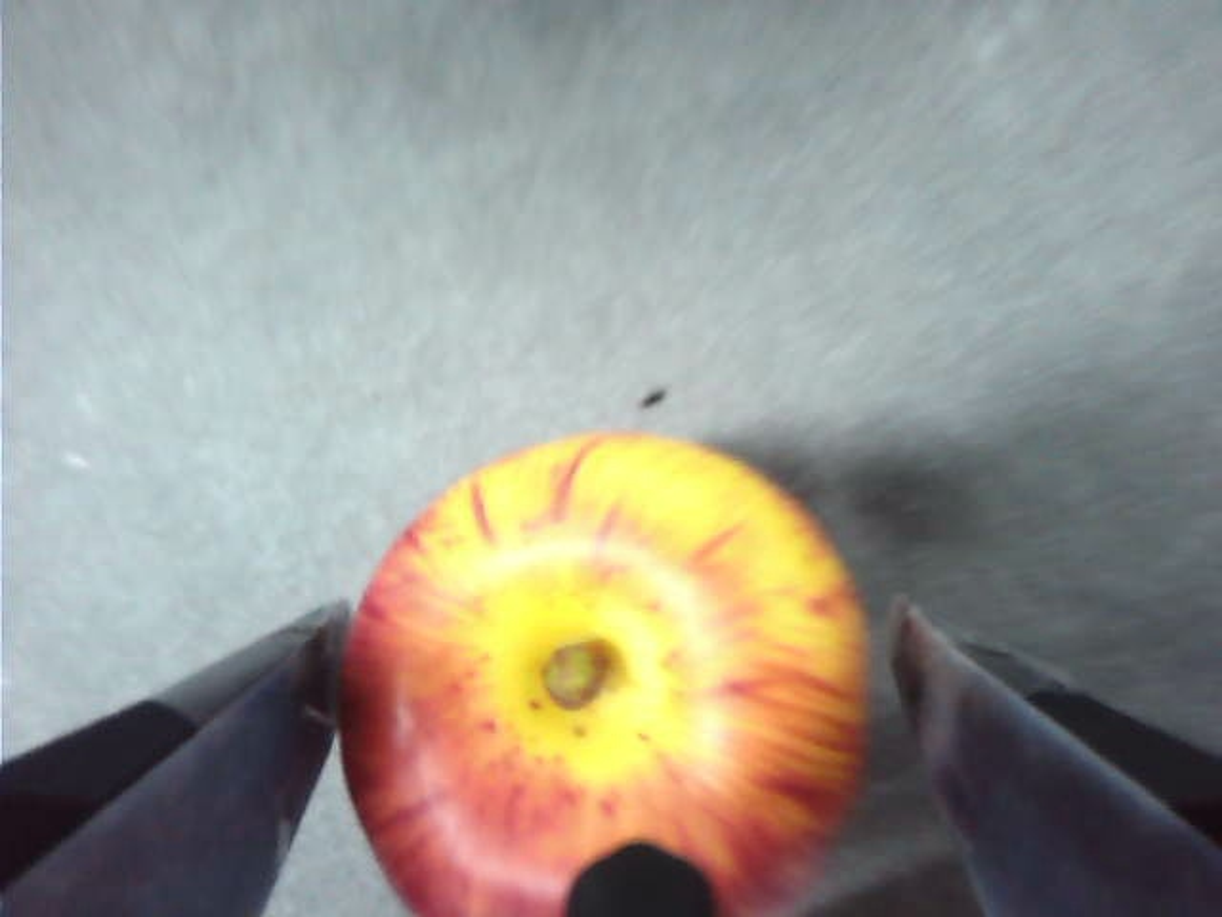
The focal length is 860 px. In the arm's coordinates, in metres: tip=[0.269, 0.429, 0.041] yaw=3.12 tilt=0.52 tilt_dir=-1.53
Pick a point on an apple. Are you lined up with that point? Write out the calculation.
Apple: pixel (600, 677)
Spot straight below the gripper: (625, 622)
Error right in the picture ~ -0.001 m
Error up in the picture ~ -0.005 m
Picture right, in the arm's axes = (cos(yaw), sin(yaw)) = (cos(3.12), sin(3.12)) = (-1.000, 0.022)
Picture up, in the arm's axes = (-sin(yaw), cos(yaw)) = (-0.022, -1.000)
Move = error right * picture right + error up * picture up = -0.001 * (-1.000, 0.022) + (-0.005) * (-0.022, -1.000) = (0.001, 0.005) m
Target = tip + move = (0.269, 0.429) + (0.001, 0.005) = (0.270, 0.434) m
Length of the move = sqrt(0.001**2 + 0.005**2) = 0.005 m
Lined up (within 0.02 m)? 0.005 < 0.02, so yes
